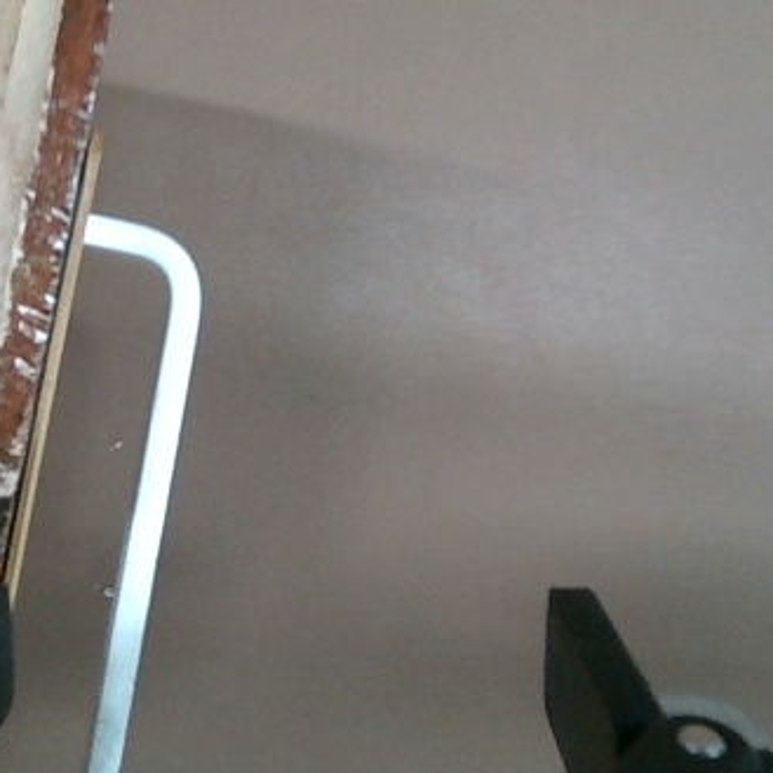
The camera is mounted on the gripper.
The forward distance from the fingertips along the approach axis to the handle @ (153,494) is 0.180 meters.
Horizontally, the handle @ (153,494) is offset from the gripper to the left.
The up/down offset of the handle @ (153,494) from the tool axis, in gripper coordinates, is 0.031 meters down.
